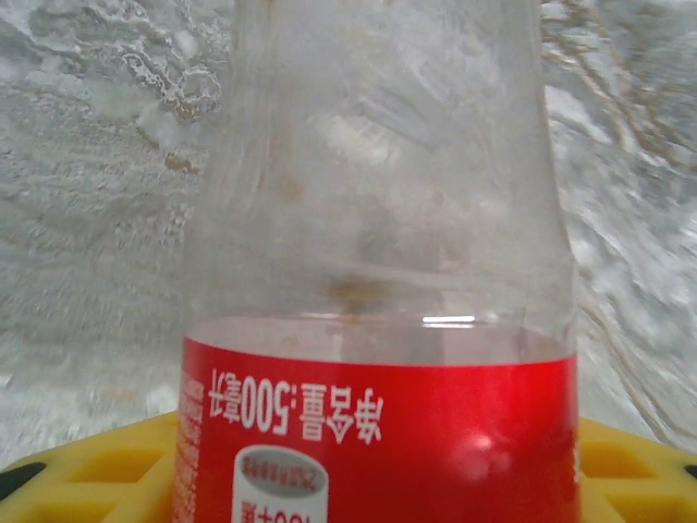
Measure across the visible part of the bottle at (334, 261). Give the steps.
Real size ≈ 14.4 cm
Edge pixels: (185, 261), (573, 261)
Size in the image = 573 - 185 = 388 px
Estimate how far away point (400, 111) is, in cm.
16.0
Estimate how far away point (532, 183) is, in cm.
16.4
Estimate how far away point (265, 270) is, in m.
0.150
